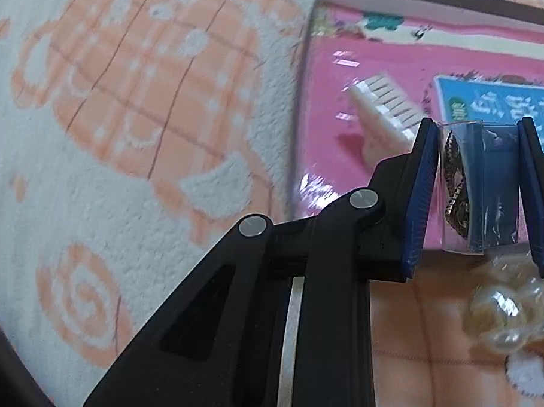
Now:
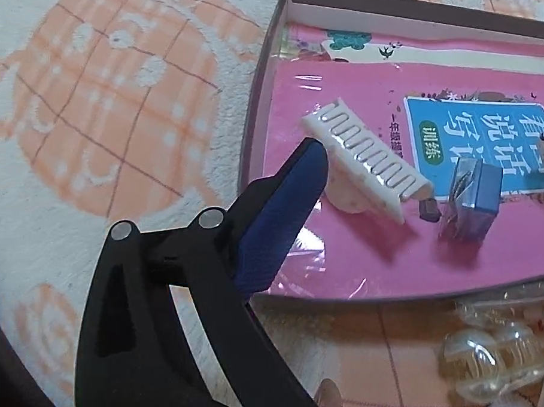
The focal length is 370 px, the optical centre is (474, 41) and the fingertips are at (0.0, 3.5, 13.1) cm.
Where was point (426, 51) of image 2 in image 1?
[453, 35]
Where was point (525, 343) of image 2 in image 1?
out of view
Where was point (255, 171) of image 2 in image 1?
[302, 138]
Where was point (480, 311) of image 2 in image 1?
[506, 264]
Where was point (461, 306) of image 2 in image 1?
[489, 259]
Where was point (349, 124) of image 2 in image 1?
[392, 95]
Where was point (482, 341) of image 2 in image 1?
[506, 294]
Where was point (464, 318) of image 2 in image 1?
[491, 272]
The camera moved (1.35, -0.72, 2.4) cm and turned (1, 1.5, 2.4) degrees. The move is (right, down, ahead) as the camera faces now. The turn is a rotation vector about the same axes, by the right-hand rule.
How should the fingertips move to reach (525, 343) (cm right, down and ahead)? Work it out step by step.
Same point in image 1: out of view, so can't triangulate
Estimated depth ≈ 12.3 cm
Right of the camera ≈ 2.3 cm
Down from the camera ≈ 13.6 cm
From the fingertips = (right, down, depth) - fingertips = (2.3, 13.6, 12.3) - (0.0, 3.5, 13.1) = (2.3, 10.1, -0.8) cm
If I closed now, would that point be between the fingertips? no
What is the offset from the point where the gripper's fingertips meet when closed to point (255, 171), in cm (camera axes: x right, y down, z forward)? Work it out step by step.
Same point in image 1: (302, 138)
Lens distortion: too large to triangulate
Estimated depth ≈ 15.7 cm
Right of the camera ≈ -11.2 cm
Down from the camera ≈ 6.6 cm
From the fingertips = (right, down, depth) - fingertips = (-11.2, 6.6, 15.7) - (0.0, 3.5, 13.1) = (-11.2, 3.1, 2.6) cm
If I closed now, would that point be between the fingertips? no
